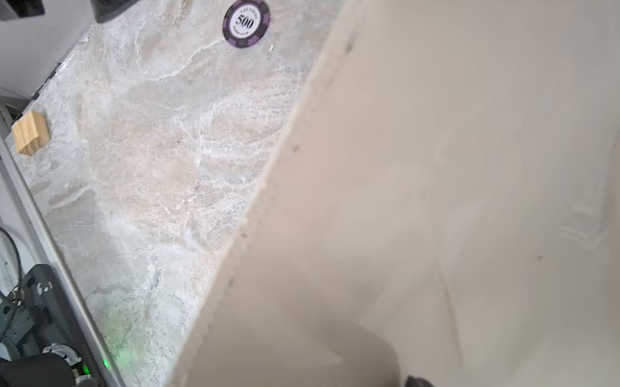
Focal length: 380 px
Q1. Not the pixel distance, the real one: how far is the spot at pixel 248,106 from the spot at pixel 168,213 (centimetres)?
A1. 10.5

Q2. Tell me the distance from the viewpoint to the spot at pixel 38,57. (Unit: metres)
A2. 0.363

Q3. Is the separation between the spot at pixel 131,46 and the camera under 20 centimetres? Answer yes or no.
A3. no

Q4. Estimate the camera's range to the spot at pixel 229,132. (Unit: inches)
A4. 11.6

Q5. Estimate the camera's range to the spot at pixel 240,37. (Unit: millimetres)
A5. 302

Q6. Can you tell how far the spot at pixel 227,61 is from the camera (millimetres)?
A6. 303

